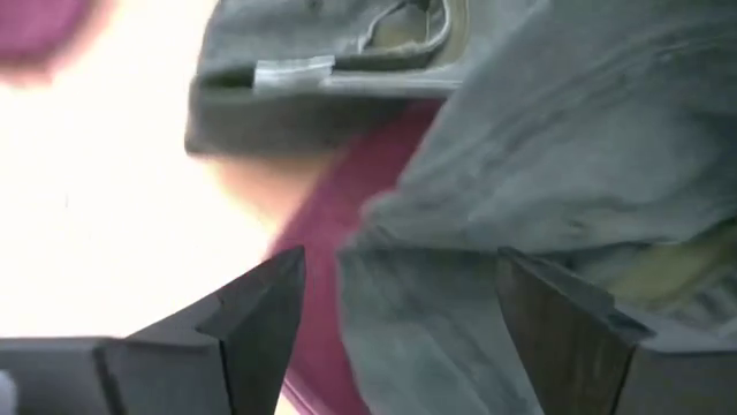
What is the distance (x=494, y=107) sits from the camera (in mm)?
110

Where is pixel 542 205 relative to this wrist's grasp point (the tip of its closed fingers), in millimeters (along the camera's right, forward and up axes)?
(47, 12, 19)

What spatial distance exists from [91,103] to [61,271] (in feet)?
0.332

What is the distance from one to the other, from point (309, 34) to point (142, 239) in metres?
0.149

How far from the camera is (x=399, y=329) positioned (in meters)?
0.162

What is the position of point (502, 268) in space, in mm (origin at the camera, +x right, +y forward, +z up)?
(40, 109, -18)

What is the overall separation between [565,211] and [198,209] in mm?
181

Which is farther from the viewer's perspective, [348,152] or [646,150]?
[348,152]

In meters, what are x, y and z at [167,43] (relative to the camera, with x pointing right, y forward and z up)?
(-0.128, 0.236, 0.105)

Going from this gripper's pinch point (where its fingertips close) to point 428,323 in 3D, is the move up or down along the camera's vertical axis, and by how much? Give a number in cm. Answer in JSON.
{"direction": "down", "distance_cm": 3.2}

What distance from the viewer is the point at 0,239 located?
200mm

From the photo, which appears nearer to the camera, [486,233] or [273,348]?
[273,348]

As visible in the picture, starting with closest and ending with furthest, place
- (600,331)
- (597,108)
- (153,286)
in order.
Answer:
(600,331) → (597,108) → (153,286)

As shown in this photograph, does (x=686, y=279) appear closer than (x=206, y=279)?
Yes

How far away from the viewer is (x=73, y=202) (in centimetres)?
20.6

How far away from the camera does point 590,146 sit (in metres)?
0.118

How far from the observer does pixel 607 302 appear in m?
0.070

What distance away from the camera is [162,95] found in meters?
0.226

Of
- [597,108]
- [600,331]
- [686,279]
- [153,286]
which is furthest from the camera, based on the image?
[153,286]

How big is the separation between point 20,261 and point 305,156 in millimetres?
162

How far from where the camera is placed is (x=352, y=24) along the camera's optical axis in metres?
0.217

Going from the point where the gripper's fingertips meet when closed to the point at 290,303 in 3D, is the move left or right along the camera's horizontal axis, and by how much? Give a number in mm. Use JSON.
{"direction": "left", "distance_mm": 29}

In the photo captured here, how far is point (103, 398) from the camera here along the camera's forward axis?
0.038 metres

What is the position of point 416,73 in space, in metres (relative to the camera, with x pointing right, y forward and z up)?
(0.017, 0.132, 0.048)

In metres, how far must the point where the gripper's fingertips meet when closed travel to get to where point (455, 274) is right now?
0.059

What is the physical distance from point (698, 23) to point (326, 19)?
176 millimetres

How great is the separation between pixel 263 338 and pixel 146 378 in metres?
0.032
